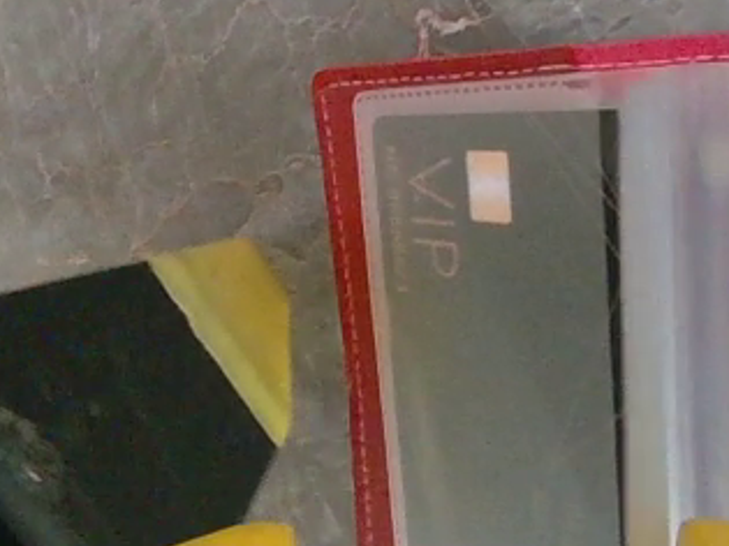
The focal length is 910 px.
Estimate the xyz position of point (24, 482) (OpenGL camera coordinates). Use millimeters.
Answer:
(-42, -26, -121)

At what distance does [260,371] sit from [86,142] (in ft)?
0.448

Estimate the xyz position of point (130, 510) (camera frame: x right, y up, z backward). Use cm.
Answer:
(-3.1, -3.2, -12.9)

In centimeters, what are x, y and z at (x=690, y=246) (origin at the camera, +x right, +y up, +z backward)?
(4.2, 0.3, -11.3)

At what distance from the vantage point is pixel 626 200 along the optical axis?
0.387 feet

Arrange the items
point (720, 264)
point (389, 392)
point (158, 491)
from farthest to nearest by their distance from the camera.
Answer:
point (389, 392), point (158, 491), point (720, 264)

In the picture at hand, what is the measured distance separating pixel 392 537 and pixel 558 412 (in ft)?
0.183

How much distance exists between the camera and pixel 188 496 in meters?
0.134

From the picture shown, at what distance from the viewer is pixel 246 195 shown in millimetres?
202

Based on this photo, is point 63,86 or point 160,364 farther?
point 63,86

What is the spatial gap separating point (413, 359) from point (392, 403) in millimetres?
12

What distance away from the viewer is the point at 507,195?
13.4cm

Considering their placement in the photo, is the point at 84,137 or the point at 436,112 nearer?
the point at 436,112

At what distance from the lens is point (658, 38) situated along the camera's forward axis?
0.115m

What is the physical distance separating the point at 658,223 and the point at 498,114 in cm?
3.0

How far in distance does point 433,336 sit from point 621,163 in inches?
1.98

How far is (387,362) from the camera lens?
16.6 cm

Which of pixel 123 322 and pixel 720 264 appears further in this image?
pixel 123 322

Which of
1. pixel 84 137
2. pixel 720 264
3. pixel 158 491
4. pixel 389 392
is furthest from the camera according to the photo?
pixel 84 137

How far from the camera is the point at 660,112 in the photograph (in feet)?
0.366

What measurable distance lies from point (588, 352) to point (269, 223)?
9.0 cm

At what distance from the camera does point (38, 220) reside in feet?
0.974

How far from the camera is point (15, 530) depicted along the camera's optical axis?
0.407ft
